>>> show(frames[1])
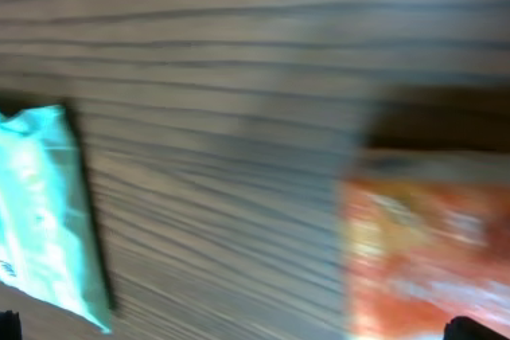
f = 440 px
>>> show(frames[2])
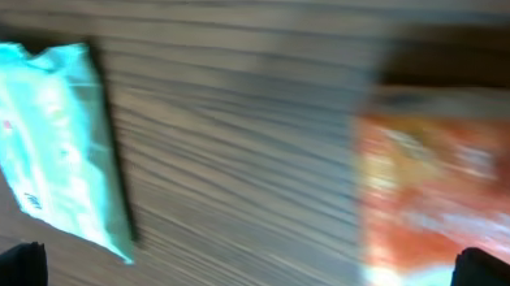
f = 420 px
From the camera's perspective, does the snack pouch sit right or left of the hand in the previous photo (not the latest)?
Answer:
left
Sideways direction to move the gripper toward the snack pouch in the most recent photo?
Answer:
left
